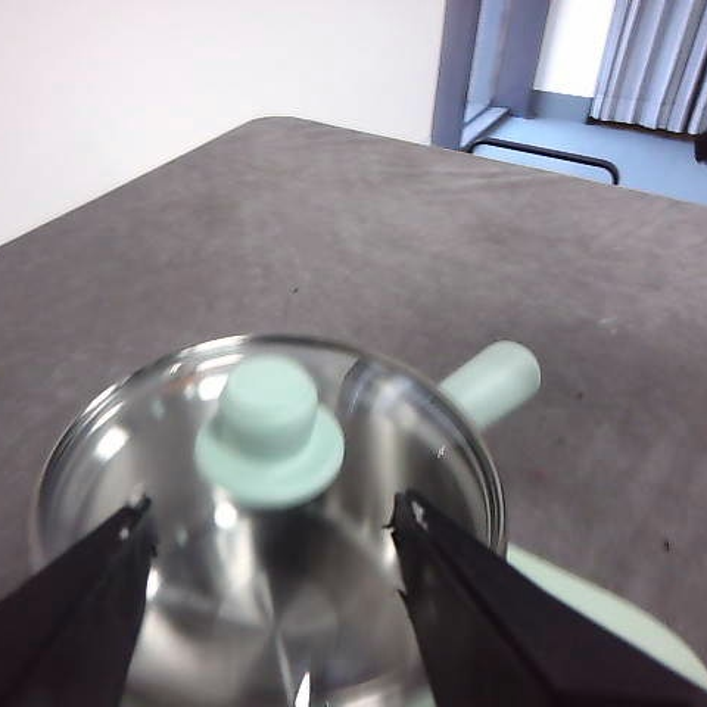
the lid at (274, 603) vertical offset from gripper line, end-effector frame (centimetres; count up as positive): -10.5
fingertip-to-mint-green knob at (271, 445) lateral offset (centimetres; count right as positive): -0.2
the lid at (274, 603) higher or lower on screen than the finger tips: lower
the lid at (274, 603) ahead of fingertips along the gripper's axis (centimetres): 9.8
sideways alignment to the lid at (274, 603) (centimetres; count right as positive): -0.1
